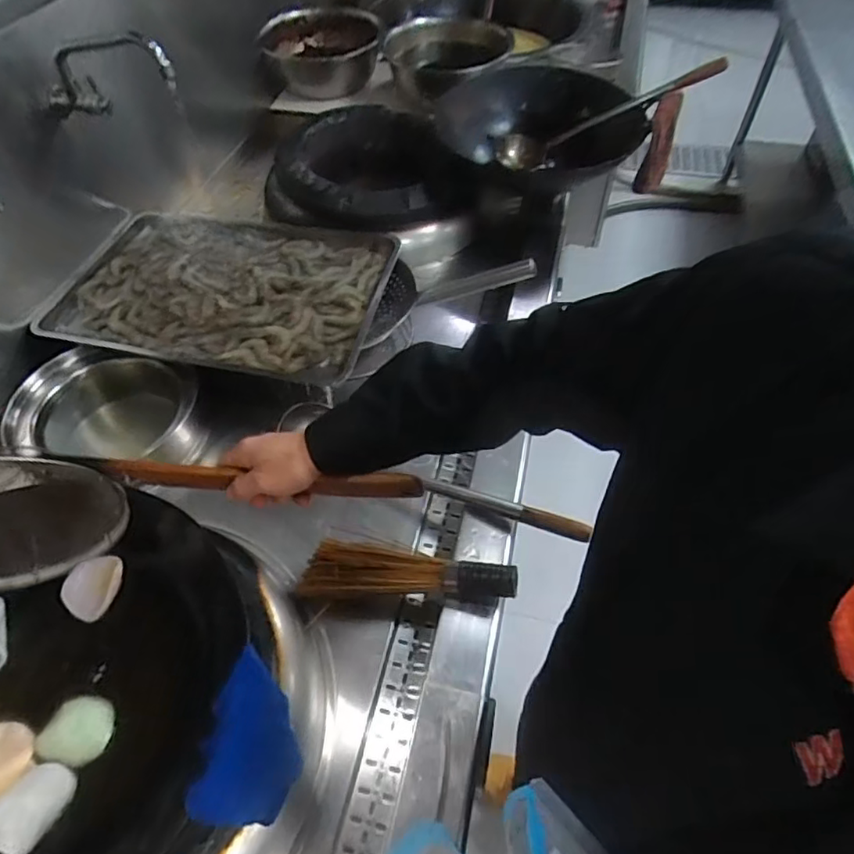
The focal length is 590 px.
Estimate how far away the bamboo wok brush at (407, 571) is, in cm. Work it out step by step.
Edges: (303, 571), (518, 575)
Physical size across the line of sight ≈ 28.7 cm
Size in pixels = sqrt((518 - 303)^2 + (575 - 571)^2) = 215 px
Distance from the camera = focal length * physical size / size in pixels = 590 * 28.7 / 215 = 78.8 cm
